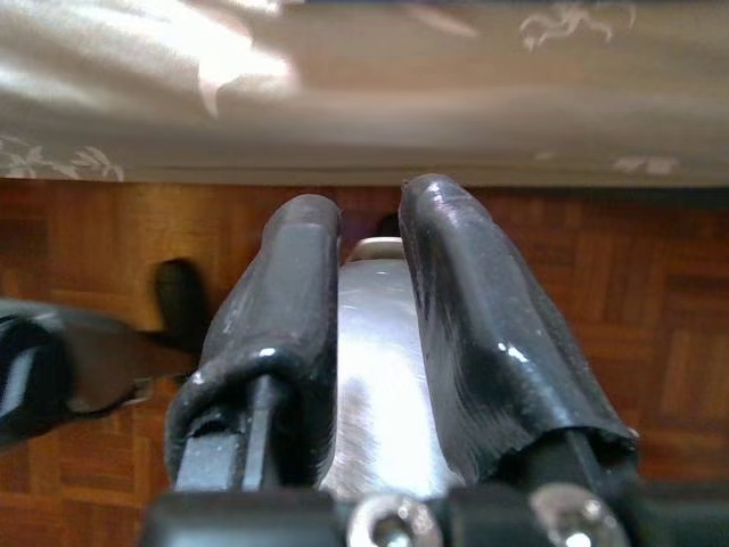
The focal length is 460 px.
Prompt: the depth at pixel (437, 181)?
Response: approximately 8.5 centimeters

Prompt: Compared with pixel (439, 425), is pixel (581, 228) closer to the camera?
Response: no

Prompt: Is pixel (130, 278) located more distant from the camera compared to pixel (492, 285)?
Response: yes

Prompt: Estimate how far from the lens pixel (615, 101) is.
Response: approximately 21.4 centimeters

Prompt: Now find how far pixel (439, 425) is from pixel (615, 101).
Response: approximately 20.5 centimeters

